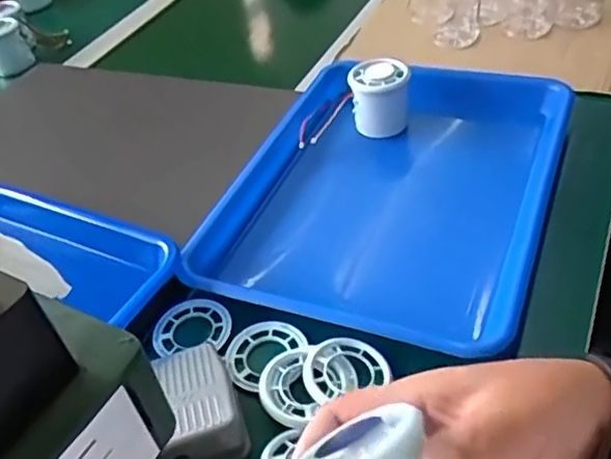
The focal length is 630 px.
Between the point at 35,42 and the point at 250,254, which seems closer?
the point at 250,254

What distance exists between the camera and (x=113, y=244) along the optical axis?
0.515 meters

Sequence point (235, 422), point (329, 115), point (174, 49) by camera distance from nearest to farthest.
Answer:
point (235, 422) → point (329, 115) → point (174, 49)

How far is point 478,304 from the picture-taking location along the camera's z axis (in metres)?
0.635

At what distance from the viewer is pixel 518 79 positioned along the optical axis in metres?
0.615

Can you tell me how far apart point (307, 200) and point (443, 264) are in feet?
0.510

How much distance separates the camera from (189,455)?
36.3 centimetres

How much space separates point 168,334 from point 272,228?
6.81 inches

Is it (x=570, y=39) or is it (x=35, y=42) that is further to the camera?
(x=35, y=42)

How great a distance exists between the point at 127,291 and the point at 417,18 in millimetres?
522

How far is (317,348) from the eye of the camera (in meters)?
0.420

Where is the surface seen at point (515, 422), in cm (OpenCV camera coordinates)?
(8.0, 7.3, 24.1)

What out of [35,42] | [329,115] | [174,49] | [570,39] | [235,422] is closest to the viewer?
[235,422]

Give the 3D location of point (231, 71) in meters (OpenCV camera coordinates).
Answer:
(-0.261, -0.560, 2.233)

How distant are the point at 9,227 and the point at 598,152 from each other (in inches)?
23.80

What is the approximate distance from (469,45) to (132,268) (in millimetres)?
468

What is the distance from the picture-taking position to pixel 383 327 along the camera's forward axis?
1.339 ft

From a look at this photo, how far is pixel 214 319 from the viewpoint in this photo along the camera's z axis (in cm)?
46.9

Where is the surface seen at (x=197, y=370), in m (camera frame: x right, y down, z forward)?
(-0.069, 0.090, 0.404)

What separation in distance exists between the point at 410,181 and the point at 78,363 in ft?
1.701

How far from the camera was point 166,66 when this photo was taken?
6.965ft

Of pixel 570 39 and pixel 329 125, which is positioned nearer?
pixel 329 125

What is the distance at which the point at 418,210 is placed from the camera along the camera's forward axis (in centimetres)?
63.3
